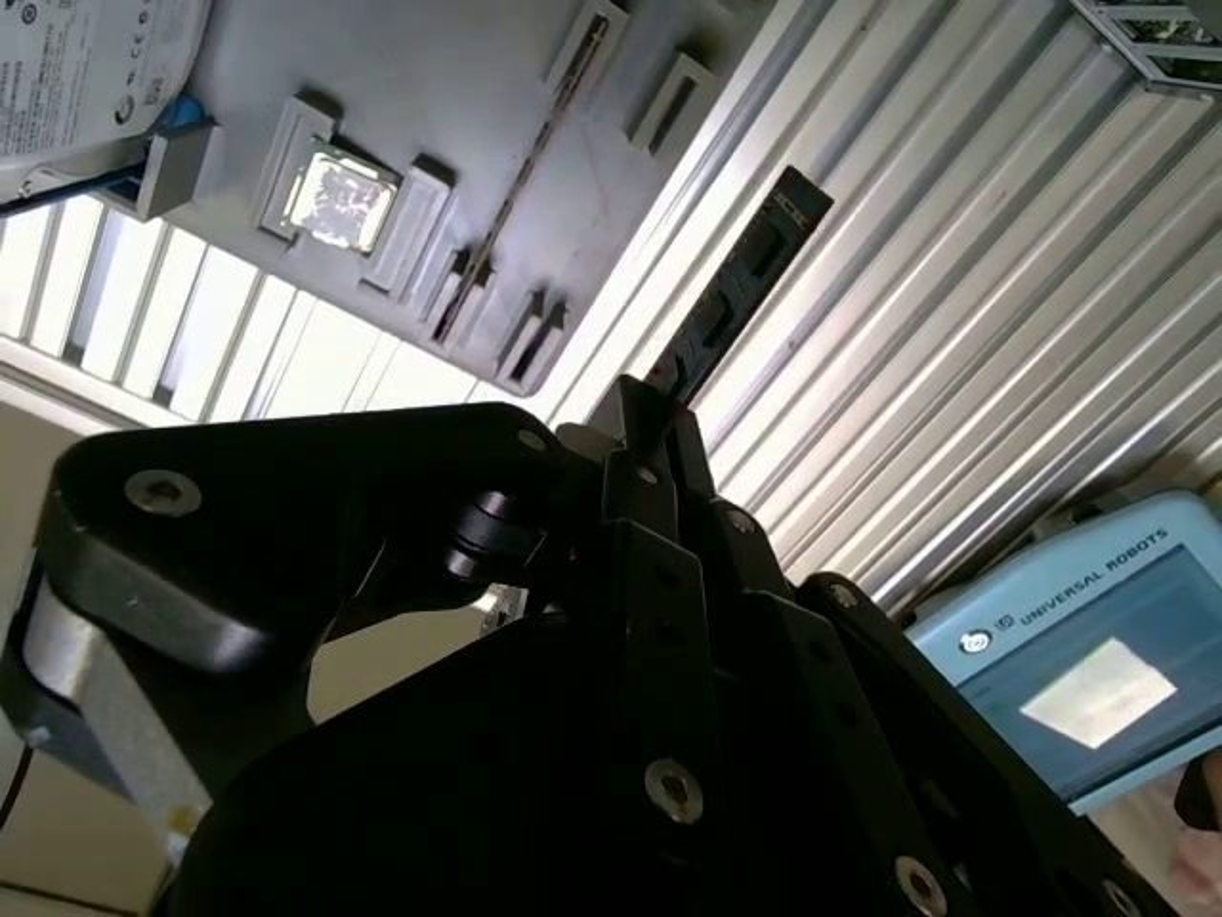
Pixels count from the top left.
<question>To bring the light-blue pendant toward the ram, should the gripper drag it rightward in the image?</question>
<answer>no</answer>
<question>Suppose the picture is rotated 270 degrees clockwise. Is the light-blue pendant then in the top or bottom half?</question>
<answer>top</answer>
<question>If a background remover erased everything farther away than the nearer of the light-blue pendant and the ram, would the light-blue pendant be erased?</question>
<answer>yes</answer>
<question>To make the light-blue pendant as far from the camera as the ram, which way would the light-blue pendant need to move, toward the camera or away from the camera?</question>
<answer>toward the camera</answer>
